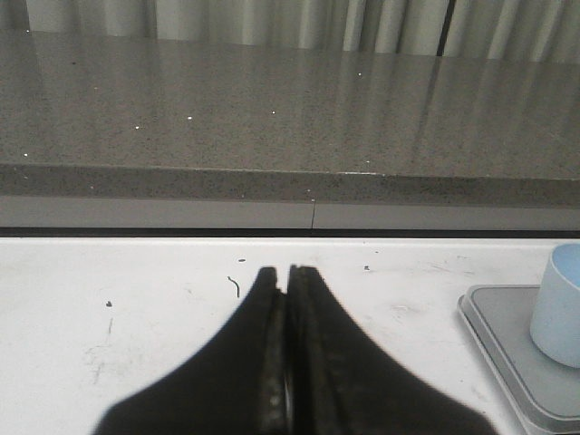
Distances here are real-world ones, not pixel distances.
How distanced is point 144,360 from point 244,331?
346mm

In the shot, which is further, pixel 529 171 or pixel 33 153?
pixel 529 171

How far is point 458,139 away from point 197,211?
38.0 centimetres

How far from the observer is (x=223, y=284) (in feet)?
1.577

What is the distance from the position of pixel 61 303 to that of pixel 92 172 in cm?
14.1

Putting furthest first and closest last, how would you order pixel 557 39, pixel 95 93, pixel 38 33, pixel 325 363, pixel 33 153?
1. pixel 557 39
2. pixel 38 33
3. pixel 95 93
4. pixel 33 153
5. pixel 325 363

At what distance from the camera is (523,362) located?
36.9 cm

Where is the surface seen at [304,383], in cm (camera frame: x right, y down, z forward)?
(0.3, 3.3, 7.9)

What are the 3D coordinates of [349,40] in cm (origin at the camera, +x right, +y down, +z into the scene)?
(14.2, -38.1, 108.3)

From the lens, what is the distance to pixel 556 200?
1.854 feet

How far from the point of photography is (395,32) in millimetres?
1096

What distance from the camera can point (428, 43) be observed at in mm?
1102

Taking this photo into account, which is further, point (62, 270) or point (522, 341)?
point (62, 270)

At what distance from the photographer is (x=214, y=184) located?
513 millimetres

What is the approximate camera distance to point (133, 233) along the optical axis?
0.542m

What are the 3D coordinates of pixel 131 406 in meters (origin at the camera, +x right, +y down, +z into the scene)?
(-0.022, 0.028, 0.061)

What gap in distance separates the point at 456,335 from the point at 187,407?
1.418 feet

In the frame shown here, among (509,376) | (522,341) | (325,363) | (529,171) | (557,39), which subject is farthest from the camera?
(557,39)

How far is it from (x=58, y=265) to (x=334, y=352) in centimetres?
48.8

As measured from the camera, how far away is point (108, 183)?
50.1cm

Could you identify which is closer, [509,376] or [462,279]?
[509,376]

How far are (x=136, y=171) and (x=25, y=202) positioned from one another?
0.434 feet

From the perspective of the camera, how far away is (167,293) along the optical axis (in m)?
0.463
